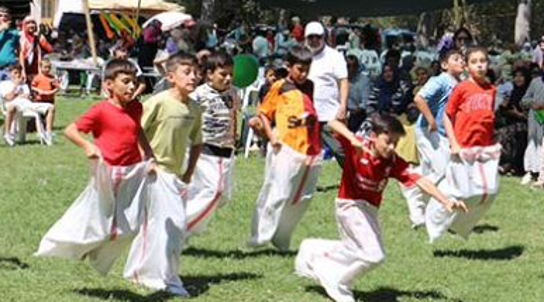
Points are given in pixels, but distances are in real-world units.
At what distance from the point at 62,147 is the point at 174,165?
10056 millimetres

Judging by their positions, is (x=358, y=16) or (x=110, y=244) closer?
(x=110, y=244)

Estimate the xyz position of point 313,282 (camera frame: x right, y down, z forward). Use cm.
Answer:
(30, 94, 957)

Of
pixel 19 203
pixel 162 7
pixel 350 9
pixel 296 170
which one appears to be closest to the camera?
pixel 296 170

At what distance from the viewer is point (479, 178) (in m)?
11.0

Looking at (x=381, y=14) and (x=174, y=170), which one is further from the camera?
(x=381, y=14)

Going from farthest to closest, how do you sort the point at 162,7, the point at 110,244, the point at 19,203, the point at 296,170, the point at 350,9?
the point at 162,7 → the point at 350,9 → the point at 19,203 → the point at 296,170 → the point at 110,244

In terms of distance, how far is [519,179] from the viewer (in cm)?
1667

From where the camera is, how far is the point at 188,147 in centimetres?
972

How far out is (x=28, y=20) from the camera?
68.3ft

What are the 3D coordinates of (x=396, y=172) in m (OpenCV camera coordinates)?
(0.81, 0.14, 8.65)

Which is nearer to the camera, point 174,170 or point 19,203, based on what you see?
point 174,170

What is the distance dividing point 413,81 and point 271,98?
9.40 meters

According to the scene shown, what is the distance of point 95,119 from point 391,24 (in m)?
56.4

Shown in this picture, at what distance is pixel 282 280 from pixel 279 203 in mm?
1090

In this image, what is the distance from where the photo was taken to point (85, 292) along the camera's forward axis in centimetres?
907

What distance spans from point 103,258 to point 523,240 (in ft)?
15.0

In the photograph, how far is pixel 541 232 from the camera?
12.5 metres

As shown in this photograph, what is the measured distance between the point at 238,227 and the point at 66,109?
13.6 meters

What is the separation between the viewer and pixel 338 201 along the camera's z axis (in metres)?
8.84

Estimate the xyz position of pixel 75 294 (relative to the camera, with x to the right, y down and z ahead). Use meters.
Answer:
(-1.31, 0.95, 9.01)

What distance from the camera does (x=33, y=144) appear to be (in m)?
19.4

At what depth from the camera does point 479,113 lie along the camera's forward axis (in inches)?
436
